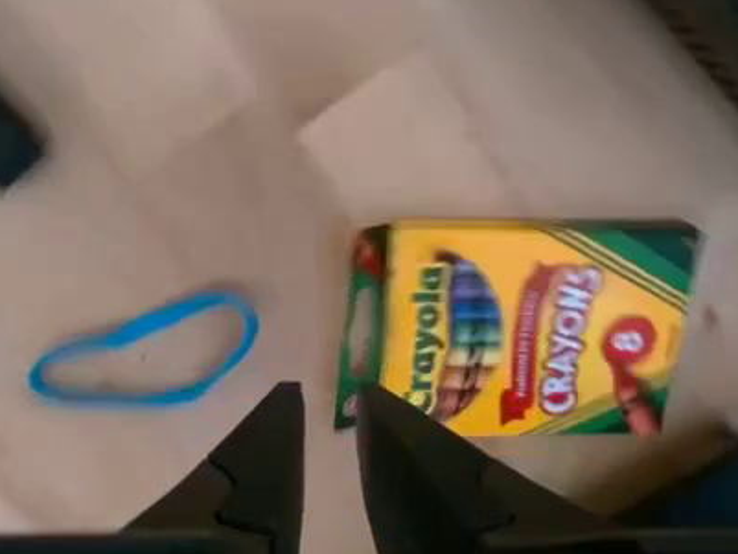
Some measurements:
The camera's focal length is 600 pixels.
The span of the crayon box at pixel (514, 326) along its longest direction is 11 cm.
